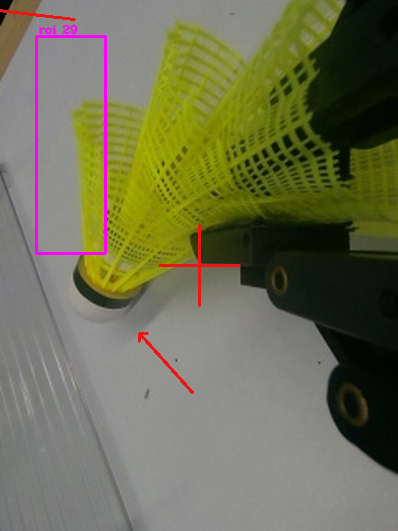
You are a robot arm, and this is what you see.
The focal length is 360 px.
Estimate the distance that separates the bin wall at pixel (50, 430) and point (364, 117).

Approximately 191 millimetres

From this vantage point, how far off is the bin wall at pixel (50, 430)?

Approximately 181 millimetres

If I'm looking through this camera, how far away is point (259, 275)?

Approximately 80 millimetres

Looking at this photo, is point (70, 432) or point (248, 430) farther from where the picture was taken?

Point (70, 432)

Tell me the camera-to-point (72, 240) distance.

Approximately 185 millimetres

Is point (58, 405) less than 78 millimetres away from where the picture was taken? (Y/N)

N

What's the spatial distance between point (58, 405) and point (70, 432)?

Approximately 14 millimetres

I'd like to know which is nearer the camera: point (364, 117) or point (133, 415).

Point (364, 117)

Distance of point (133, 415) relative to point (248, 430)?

Approximately 53 millimetres

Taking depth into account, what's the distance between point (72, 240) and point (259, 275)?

Approximately 132 millimetres

